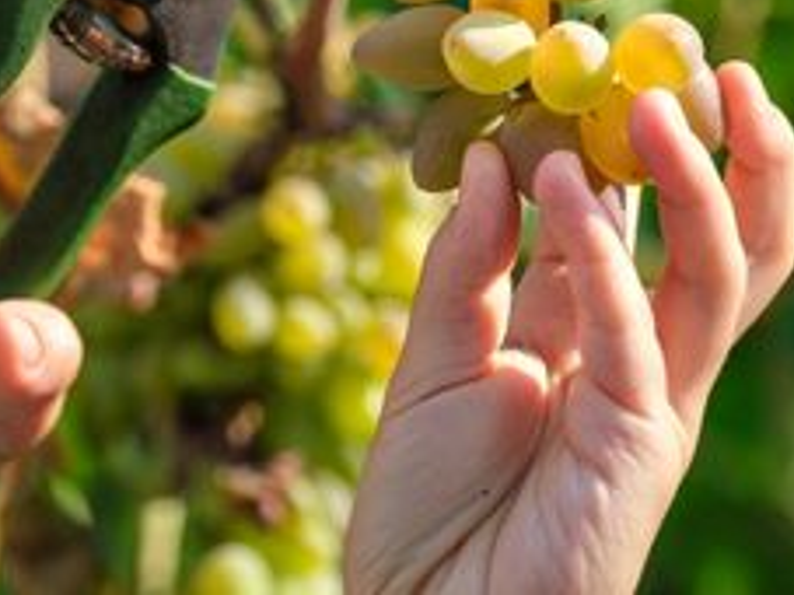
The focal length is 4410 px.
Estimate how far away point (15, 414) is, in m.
0.99
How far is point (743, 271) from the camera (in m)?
0.89
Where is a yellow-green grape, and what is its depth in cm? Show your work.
Location: (407, 47)
Edge pixels: (358, 64), (459, 15)
Apparent size = sqrt((459 - 358)^2 + (64 - 15)^2) = 112 px
Real size ≈ 2.3 cm
Distance from the camera = focal length * real size / apparent size = 4410 * 2.3 / 112 = 90.6 cm
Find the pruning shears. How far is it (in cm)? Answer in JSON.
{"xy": [113, 15], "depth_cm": 94.6}
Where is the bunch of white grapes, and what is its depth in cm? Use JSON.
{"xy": [526, 26], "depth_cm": 89.1}
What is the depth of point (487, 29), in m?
0.88
